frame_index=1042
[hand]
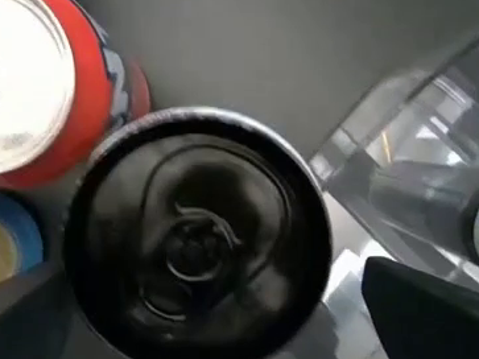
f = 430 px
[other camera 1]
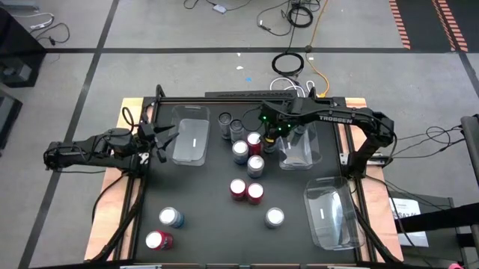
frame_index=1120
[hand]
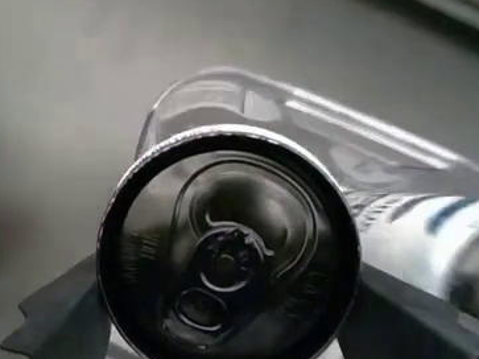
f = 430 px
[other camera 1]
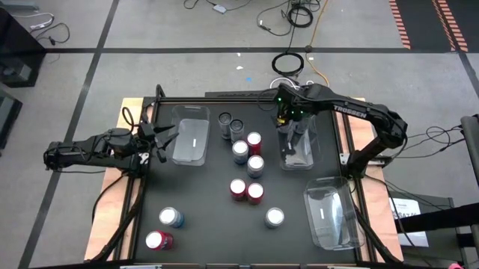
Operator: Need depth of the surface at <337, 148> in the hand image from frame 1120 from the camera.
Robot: 28.0 cm
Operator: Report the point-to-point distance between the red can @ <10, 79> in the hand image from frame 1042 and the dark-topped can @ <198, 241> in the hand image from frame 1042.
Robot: 6.7 cm
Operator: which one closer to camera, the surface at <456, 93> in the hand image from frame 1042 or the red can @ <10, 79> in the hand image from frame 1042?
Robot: the red can @ <10, 79> in the hand image from frame 1042
